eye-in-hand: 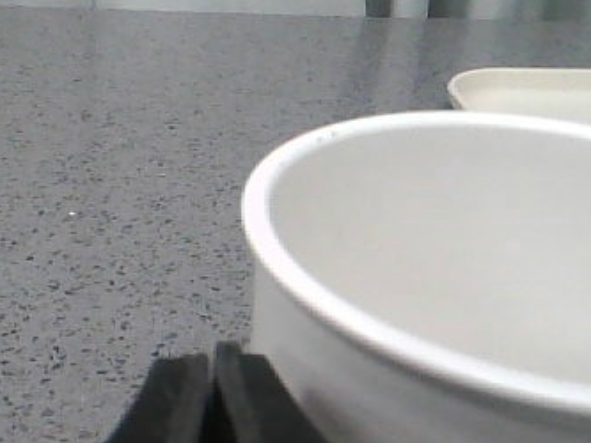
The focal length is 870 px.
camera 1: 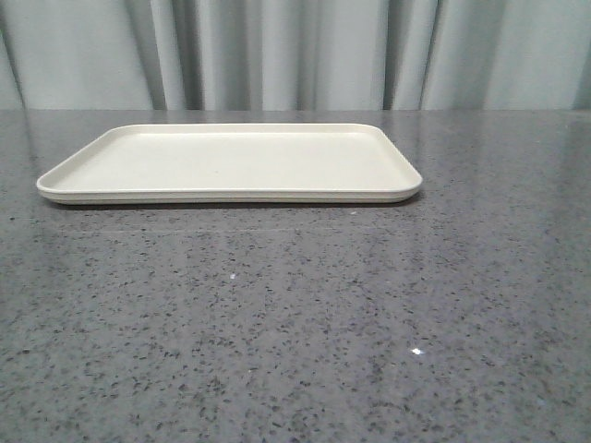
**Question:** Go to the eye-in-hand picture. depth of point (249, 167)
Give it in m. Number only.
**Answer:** 0.365

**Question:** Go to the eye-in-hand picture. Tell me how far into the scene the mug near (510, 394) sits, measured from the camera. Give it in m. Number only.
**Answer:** 0.102

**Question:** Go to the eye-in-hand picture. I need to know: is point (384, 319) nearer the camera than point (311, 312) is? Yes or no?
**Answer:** No

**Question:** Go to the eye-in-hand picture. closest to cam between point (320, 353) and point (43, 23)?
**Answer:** point (320, 353)

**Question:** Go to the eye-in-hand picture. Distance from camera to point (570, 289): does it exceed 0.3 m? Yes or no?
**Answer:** No

